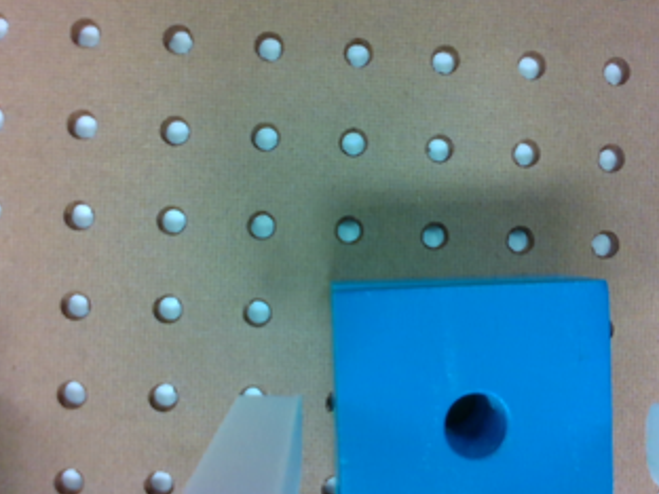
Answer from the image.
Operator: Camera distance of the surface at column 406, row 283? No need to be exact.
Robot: Roughly 168 mm.
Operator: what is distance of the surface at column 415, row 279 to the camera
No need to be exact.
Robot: Roughly 184 mm.
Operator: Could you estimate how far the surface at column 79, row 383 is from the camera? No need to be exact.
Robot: Roughly 183 mm.
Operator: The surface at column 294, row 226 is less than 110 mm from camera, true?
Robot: No.
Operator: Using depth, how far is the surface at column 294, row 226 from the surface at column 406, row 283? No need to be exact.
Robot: Roughly 37 mm.
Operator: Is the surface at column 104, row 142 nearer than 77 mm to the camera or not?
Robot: No.
